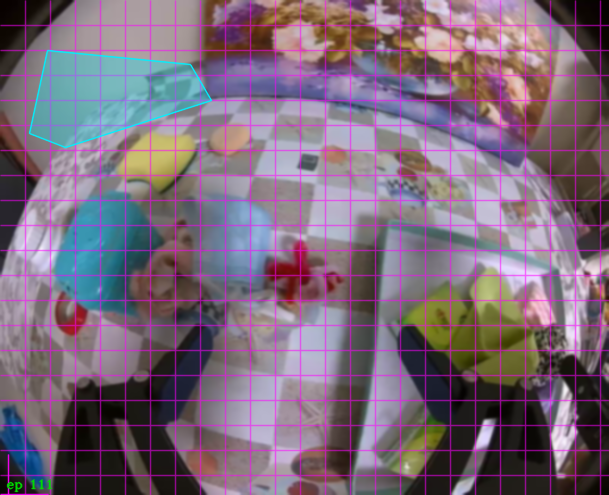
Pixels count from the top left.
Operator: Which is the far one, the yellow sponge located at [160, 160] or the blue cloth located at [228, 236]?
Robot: The yellow sponge
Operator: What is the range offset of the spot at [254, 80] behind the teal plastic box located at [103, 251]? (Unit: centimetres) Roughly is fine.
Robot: About 17 cm
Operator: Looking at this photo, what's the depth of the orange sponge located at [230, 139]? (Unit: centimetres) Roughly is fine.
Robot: About 24 cm
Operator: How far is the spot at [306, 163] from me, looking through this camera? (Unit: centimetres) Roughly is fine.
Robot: About 24 cm
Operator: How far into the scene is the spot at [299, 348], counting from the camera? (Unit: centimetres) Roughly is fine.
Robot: About 17 cm
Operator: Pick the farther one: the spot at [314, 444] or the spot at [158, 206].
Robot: The spot at [158, 206]
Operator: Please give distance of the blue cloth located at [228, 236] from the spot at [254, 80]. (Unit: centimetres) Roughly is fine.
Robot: About 28 cm
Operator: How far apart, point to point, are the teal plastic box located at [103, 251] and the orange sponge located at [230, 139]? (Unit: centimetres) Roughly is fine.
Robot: About 19 cm
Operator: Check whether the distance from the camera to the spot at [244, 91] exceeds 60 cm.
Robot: No
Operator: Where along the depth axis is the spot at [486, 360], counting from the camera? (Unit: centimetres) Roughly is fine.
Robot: About 14 cm
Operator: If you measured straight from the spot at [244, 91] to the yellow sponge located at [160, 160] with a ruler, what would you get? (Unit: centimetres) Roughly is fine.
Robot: About 19 cm
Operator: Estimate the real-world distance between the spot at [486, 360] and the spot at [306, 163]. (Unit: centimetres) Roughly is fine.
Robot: About 27 cm
